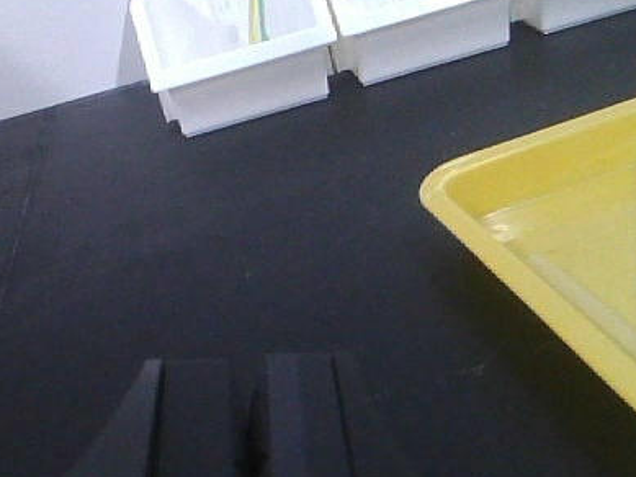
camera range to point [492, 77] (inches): 24.9
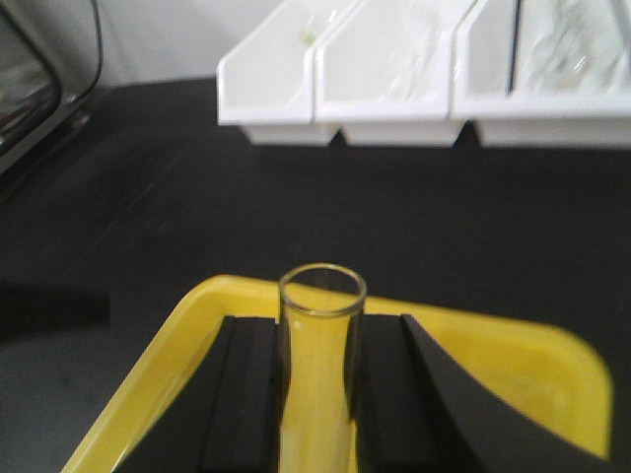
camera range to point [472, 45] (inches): 16.9
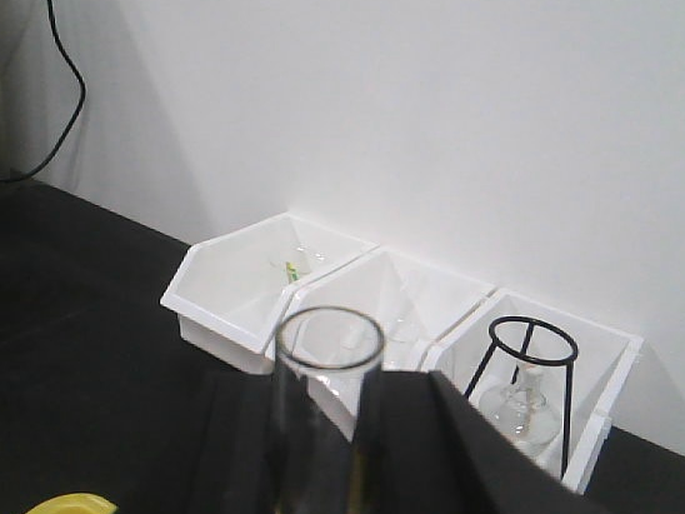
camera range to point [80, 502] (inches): 18.3
